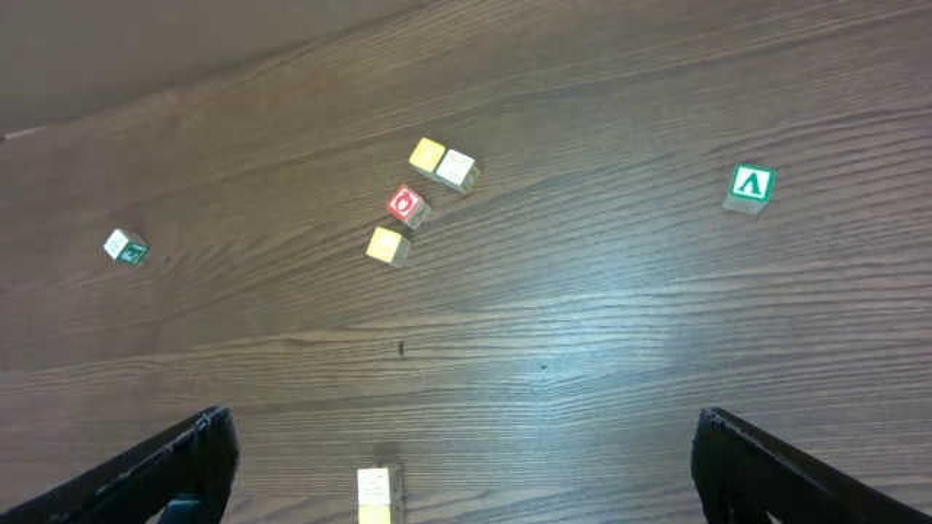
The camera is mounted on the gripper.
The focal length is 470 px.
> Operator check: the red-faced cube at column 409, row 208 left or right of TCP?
left
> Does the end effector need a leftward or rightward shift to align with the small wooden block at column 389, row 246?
left
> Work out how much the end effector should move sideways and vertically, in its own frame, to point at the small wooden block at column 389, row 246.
0.074 m left and 0.111 m down
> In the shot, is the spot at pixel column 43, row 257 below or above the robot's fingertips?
above
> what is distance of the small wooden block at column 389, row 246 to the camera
0.468 m
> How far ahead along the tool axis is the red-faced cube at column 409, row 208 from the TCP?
0.378 m
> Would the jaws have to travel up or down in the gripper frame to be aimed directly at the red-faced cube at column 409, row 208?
down
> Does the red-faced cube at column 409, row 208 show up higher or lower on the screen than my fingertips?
higher
